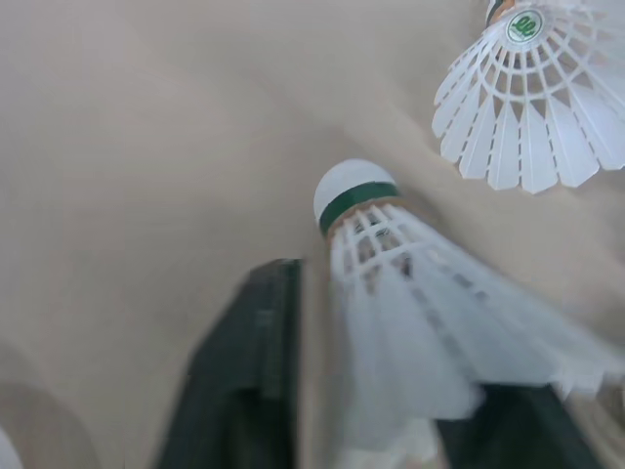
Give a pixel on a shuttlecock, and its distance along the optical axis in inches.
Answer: (400, 275), 3 inches
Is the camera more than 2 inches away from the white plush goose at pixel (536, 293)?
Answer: I can't see the white plush goose here.
